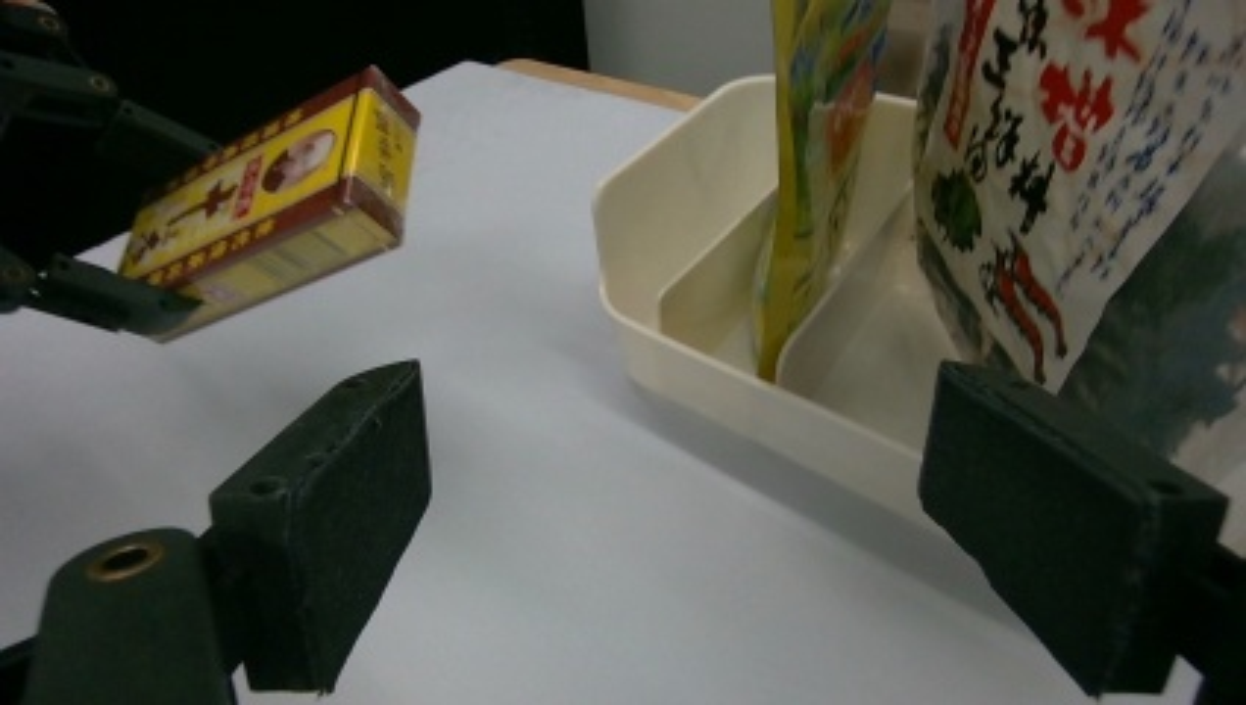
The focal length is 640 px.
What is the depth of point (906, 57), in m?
1.535
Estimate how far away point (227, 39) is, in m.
1.249
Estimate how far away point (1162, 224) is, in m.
0.131
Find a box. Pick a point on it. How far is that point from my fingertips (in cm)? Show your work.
Where the fingertips would meet: at (671, 389), depth: about 11.2 cm
Box: at (286, 207), depth: about 19.5 cm
Forward = object depth - fingertip depth = 19.5 - 11.2 = 8.3 cm
Right of the fingertips: about -11.1 cm
Down from the fingertips: about -5.1 cm
Distance = sqrt(forward^2 + right^2 + down^2) = sqrt(8.3^2 + (-11.1)^2 + (-5.1)^2) = 14.8 cm
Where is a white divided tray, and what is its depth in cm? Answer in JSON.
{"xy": [680, 207], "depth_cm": 29.7}
